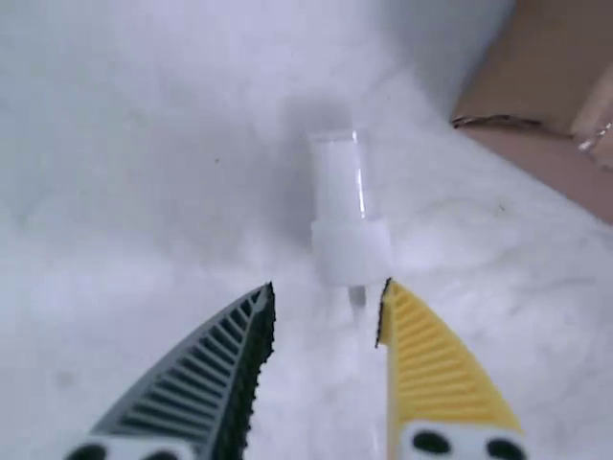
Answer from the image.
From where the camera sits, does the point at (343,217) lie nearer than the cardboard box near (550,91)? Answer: No.
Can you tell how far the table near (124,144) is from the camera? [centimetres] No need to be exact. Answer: Roughly 13 cm.
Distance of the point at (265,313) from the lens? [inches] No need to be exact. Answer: Roughly 5 in.
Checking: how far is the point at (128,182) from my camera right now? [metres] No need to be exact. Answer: Roughly 0.13 m.
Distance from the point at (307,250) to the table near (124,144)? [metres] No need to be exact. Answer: Roughly 0.07 m.
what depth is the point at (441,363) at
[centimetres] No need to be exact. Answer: Roughly 10 cm.
